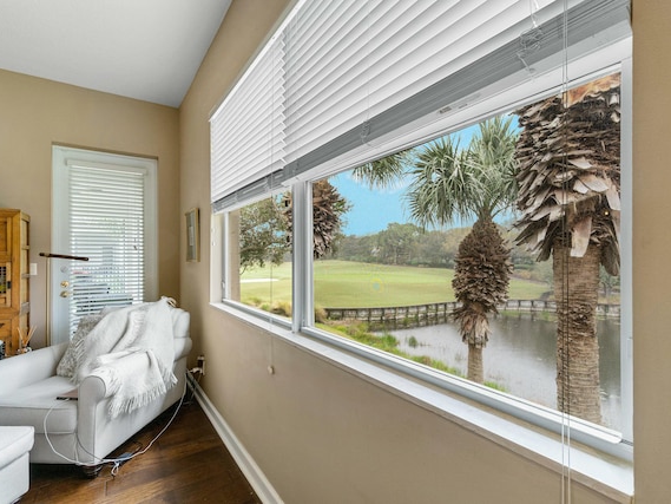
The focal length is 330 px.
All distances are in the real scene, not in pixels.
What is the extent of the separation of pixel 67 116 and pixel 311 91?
2985 millimetres

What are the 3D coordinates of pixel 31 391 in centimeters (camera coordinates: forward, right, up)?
(201, -180, -83)

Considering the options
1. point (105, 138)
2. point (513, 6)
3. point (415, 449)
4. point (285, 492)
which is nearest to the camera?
point (513, 6)

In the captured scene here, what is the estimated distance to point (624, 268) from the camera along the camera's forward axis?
57 centimetres

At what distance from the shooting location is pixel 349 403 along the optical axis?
107 cm

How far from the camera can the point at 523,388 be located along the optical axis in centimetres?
72

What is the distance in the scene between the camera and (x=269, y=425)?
162cm

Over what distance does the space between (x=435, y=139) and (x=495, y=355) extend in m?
0.58

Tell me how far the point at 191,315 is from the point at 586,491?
3.01 metres

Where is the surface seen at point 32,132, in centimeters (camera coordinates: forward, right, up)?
(293, -262, 103)

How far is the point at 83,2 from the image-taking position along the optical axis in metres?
2.12

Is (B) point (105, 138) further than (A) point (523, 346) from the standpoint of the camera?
Yes

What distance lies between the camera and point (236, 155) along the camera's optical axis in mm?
2058

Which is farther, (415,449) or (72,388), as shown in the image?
(72,388)

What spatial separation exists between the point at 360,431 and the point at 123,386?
157 cm

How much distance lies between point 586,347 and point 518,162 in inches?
15.6

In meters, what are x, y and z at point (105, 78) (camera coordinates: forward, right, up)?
(2.97, -2.03, 1.53)

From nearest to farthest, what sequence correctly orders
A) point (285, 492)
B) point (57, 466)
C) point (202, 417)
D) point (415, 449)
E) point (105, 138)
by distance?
point (415, 449) < point (285, 492) < point (57, 466) < point (202, 417) < point (105, 138)

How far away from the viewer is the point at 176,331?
103 inches

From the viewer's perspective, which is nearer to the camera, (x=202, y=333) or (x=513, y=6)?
(x=513, y=6)

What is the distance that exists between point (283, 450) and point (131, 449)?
1.32 meters

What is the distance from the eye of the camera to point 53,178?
9.95 feet

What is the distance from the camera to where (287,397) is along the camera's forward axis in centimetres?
146
